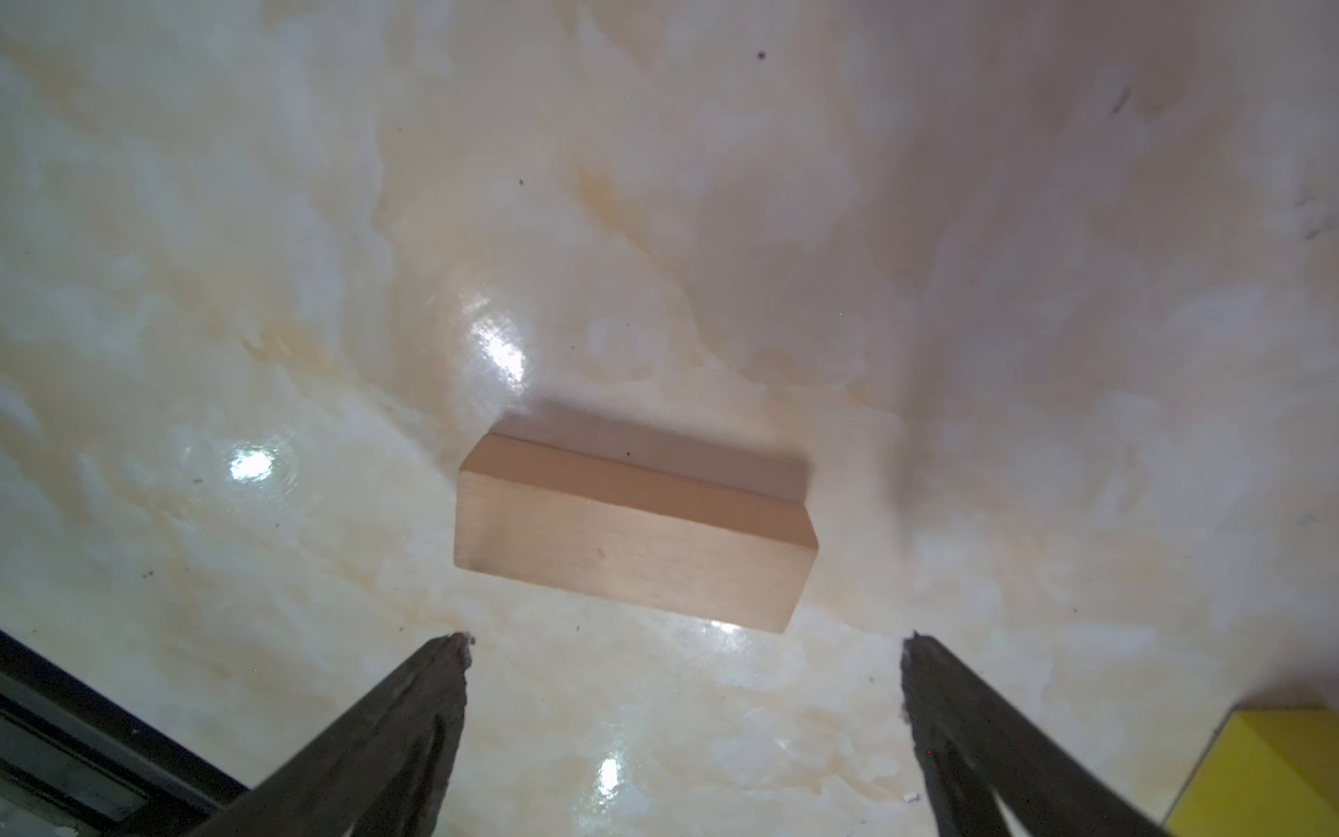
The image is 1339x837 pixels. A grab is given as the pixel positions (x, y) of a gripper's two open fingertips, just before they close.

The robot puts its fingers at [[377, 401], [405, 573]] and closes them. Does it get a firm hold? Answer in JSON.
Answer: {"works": false, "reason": "misses"}

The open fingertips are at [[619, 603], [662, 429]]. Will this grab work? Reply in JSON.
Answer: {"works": true}

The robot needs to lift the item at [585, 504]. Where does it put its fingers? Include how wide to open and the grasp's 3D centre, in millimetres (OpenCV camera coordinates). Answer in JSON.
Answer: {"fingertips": [[441, 479], [821, 573]], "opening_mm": 90, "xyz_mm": [-8, 27, 107]}

